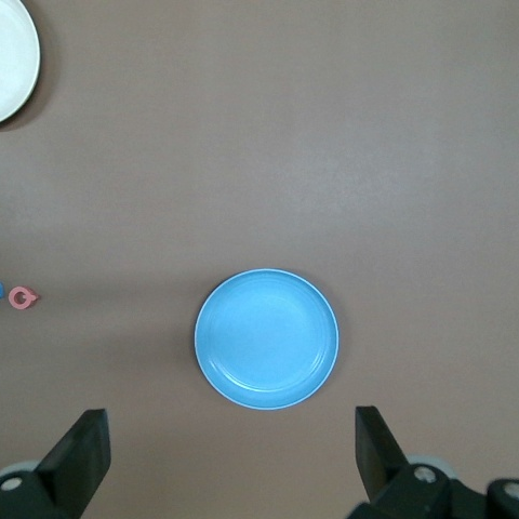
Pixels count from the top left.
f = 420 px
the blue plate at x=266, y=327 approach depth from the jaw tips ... 417 mm
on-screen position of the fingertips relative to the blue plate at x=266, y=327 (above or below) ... below
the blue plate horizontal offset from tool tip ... 23 mm right
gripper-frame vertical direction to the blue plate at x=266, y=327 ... down
